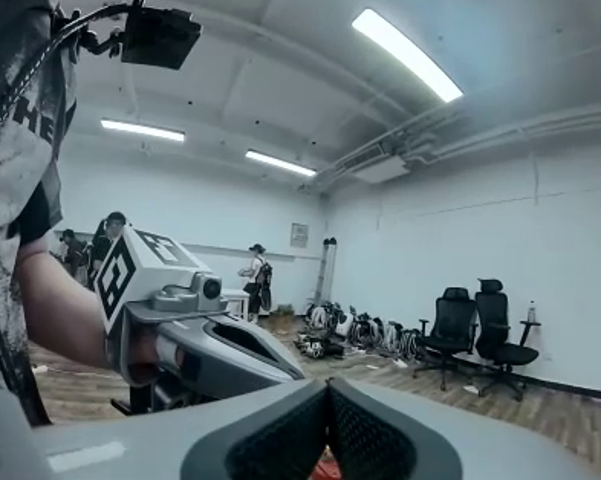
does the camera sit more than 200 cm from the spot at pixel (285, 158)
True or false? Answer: True.
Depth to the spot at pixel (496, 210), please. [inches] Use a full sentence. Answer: Measured from the camera, the spot at pixel (496, 210) is 94.9 in away.
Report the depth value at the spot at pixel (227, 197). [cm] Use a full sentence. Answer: Measured from the camera, the spot at pixel (227, 197) is 475.7 cm away.
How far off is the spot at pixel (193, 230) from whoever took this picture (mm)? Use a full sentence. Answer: Relative to the camera, the spot at pixel (193, 230) sits at a depth of 4438 mm.
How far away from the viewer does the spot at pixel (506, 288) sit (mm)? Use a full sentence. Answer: Relative to the camera, the spot at pixel (506, 288) sits at a depth of 2062 mm.
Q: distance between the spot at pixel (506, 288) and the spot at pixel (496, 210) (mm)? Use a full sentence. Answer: The distance from the spot at pixel (506, 288) to the spot at pixel (496, 210) is 1040 mm.
